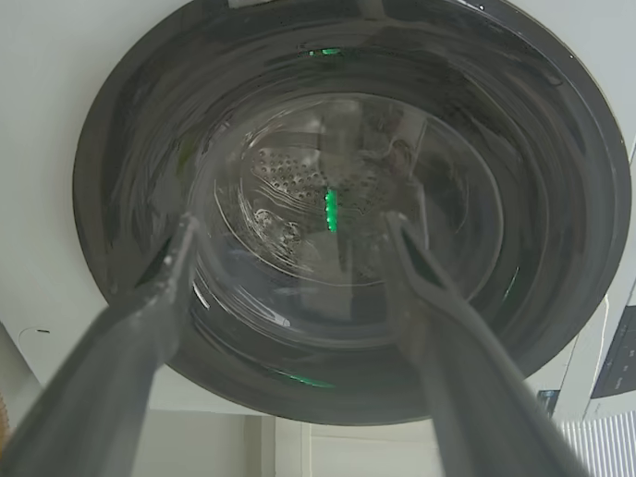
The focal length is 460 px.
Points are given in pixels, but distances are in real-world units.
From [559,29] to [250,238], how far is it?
34.0cm

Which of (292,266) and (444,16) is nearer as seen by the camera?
(444,16)

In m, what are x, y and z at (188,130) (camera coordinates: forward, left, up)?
(0.365, 0.108, 0.089)

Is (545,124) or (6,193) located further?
(6,193)

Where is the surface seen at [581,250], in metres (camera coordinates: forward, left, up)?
(0.400, -0.225, -0.010)

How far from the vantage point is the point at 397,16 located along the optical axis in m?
0.302

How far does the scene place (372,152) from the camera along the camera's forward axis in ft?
1.386

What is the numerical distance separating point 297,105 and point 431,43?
11.4cm

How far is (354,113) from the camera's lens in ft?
1.253

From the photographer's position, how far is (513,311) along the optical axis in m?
0.451

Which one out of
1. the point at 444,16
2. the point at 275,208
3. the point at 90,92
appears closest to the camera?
the point at 444,16

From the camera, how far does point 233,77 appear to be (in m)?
0.335

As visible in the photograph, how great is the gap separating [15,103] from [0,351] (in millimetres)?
376

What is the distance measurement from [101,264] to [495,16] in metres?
0.404

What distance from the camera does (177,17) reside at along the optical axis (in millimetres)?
325

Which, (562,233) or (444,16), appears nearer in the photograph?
(444,16)

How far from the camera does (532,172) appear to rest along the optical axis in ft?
1.210

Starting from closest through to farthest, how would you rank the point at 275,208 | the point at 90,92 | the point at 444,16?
the point at 444,16 → the point at 90,92 → the point at 275,208

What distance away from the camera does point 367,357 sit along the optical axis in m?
0.527

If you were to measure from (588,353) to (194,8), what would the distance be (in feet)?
1.855

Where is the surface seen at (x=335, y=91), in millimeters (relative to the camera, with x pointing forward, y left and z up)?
(349, -13, 115)

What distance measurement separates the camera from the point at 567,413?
62.9cm

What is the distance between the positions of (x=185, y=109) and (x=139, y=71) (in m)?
0.045
